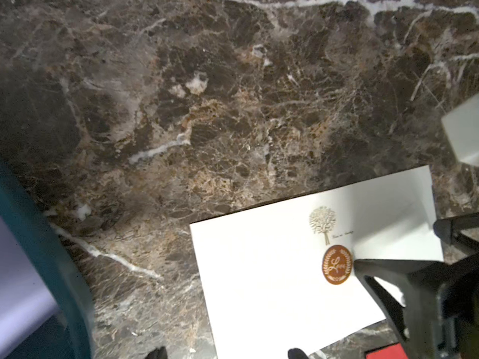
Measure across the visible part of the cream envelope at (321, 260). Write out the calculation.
Physical size ~ 11.0 cm
Endpoints: (306, 195), (341, 338)
Apparent size = sqrt((341 - 306)**2 + (338 - 195)**2) = 147 px
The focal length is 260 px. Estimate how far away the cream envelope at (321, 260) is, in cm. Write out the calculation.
Distance = focal length * physical size / apparent size = 260 * 11.0 / 147 = 19.5 cm
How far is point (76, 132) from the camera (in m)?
0.16
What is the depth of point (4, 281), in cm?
14.6
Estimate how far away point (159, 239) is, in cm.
16.9
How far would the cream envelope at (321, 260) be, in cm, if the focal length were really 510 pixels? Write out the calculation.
Distance = focal length * physical size / apparent size = 510 * 11.0 / 147 = 38.2 cm
